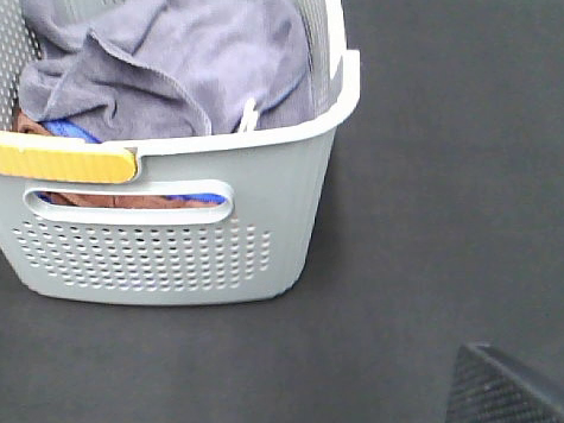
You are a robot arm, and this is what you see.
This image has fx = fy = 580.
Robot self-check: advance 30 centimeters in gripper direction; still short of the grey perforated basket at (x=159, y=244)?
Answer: No.
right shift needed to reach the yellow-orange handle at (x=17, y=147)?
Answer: No.
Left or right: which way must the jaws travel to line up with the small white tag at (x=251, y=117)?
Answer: Right for the small white tag at (x=251, y=117).
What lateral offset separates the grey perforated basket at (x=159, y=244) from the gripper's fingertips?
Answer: About 0.033 meters left.
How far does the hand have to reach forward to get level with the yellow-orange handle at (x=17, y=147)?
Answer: About 0.194 meters, forward only.
